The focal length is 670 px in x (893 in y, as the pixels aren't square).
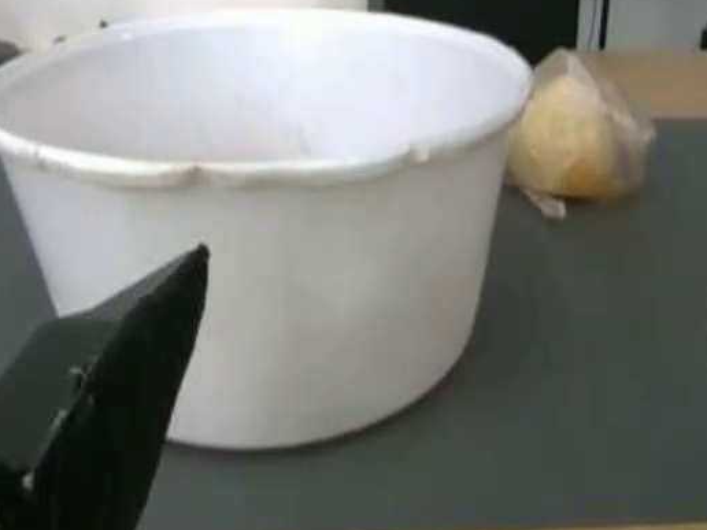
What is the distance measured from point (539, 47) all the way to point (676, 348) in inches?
16.67

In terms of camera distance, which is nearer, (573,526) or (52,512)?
(52,512)

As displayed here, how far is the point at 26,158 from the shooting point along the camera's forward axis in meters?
0.22

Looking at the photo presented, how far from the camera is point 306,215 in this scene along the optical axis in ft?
0.68

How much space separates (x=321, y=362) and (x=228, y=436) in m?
0.04

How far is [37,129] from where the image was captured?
0.30m

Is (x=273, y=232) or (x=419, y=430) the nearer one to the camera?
(x=273, y=232)

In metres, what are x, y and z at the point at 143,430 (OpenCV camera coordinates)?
(-0.033, 0.020, 0.107)

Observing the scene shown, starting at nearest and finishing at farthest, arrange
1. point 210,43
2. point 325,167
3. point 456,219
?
point 325,167, point 456,219, point 210,43

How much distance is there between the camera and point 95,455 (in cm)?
9.3

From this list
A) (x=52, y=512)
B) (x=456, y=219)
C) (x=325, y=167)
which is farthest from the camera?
(x=456, y=219)

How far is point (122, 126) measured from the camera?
13.96 inches

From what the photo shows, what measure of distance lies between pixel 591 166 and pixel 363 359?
22.7 cm

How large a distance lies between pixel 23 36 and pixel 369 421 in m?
0.73

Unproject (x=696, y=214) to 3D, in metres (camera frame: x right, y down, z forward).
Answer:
(0.213, -0.024, 0.396)

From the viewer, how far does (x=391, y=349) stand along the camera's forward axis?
247 mm

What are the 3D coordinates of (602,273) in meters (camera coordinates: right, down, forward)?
(0.133, 0.003, 0.344)

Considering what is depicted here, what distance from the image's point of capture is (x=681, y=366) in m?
0.28

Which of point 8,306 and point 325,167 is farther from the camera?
point 8,306

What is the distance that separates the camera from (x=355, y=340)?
237 mm

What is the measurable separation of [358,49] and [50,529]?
323 millimetres

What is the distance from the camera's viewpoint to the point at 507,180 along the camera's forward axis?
0.44m

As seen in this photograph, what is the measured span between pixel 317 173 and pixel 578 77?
269 millimetres
